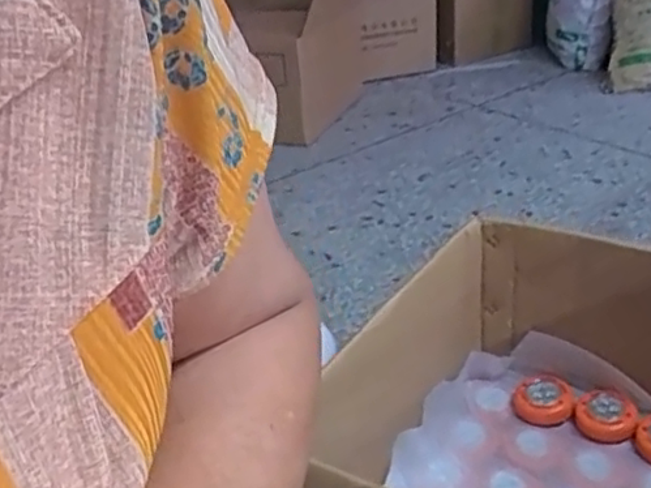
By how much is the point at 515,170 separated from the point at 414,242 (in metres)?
0.520

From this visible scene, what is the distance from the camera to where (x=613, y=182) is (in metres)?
2.331

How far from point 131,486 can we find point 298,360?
0.125 metres

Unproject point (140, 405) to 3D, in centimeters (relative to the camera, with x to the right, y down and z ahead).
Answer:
(-5.4, 4.7, 22.8)

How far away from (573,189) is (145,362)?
2243mm

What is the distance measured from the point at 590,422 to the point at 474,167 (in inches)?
65.46

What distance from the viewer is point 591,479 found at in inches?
31.72

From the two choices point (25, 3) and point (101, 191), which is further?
point (101, 191)

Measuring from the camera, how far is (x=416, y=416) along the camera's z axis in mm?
823

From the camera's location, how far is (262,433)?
0.970 ft

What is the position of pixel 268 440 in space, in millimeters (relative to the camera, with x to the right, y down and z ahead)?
(-22, 75, 294)

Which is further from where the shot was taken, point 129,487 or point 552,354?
point 552,354

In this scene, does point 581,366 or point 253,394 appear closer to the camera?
point 253,394

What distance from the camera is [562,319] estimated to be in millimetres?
888

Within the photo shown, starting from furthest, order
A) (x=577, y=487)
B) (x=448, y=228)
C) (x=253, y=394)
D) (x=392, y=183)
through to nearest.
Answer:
(x=392, y=183) > (x=448, y=228) > (x=577, y=487) > (x=253, y=394)

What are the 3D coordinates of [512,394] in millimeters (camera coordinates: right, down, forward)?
(223, 180, 916)

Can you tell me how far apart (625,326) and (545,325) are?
0.287ft

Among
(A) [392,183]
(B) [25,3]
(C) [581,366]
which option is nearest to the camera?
(B) [25,3]

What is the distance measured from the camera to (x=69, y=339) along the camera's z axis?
204mm

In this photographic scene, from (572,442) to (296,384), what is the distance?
2.005 ft

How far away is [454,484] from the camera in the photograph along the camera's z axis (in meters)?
0.813

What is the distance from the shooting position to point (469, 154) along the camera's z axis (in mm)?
2571

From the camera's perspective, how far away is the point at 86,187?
0.208m
